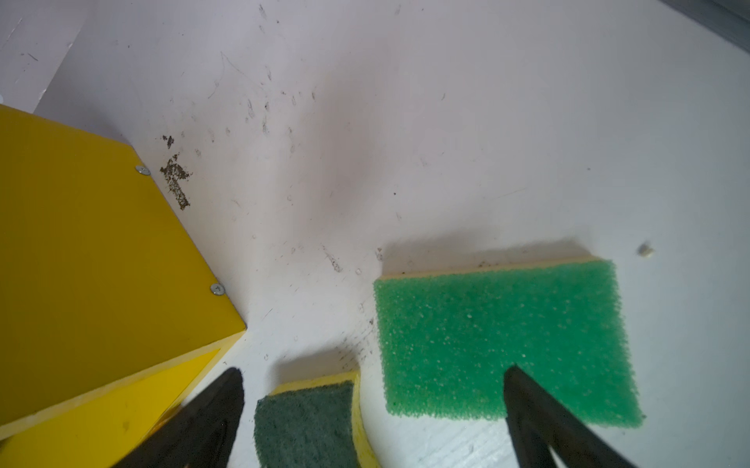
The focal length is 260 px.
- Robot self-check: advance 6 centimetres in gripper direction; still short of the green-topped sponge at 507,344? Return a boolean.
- false
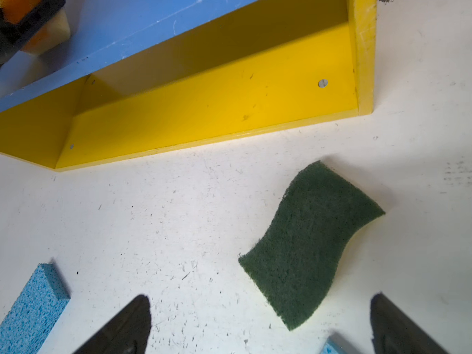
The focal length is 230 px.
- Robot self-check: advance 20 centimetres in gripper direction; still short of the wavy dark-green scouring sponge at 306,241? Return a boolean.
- false
